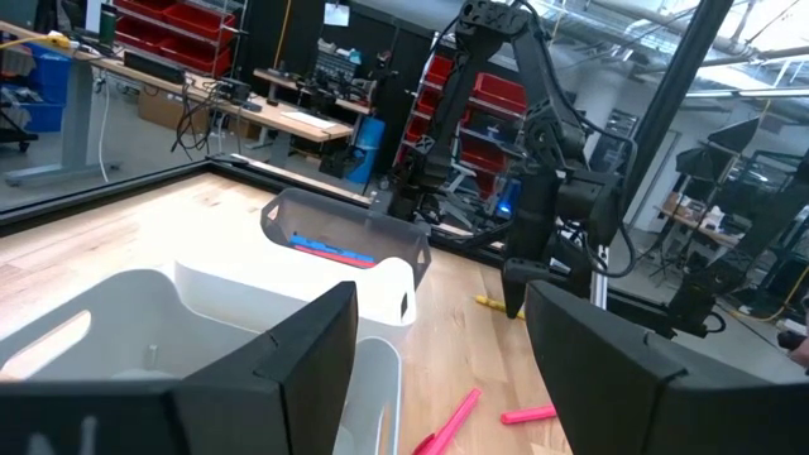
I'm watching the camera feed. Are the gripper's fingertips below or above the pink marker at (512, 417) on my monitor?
Above.
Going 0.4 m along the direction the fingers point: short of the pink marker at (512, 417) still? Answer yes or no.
No.
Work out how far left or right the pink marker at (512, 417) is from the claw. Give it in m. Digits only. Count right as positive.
0.086
